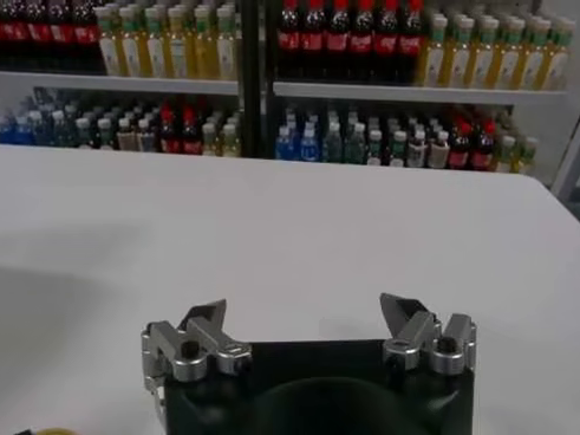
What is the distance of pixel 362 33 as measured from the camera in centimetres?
113.5

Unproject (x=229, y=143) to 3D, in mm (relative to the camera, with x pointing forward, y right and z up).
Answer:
(1312, -200, 245)

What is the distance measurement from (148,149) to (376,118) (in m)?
0.795

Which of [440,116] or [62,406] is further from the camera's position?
[440,116]

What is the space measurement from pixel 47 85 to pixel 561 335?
1457 mm

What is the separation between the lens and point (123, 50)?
1205mm

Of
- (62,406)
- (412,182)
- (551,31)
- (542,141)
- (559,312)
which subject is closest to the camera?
(62,406)

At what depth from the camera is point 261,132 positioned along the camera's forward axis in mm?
1201

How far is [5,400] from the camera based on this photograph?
25.3 centimetres

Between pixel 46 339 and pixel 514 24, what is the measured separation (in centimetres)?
129.7

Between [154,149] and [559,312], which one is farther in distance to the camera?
[154,149]

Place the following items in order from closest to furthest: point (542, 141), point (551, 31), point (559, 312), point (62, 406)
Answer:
point (62, 406) → point (559, 312) → point (551, 31) → point (542, 141)

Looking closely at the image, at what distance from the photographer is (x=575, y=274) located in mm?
365

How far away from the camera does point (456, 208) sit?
0.461m

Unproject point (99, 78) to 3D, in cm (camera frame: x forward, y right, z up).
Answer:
(122.5, -59.1, 43.1)

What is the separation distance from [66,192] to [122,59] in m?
0.908

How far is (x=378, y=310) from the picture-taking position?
0.325m

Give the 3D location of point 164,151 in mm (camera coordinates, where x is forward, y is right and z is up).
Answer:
(1334, -424, 222)

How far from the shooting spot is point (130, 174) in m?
0.518

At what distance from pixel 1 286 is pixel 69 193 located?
0.163 meters

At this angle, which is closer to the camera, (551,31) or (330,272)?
(330,272)

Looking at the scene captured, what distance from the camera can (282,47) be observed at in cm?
115.9

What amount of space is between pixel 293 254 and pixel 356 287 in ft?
0.234
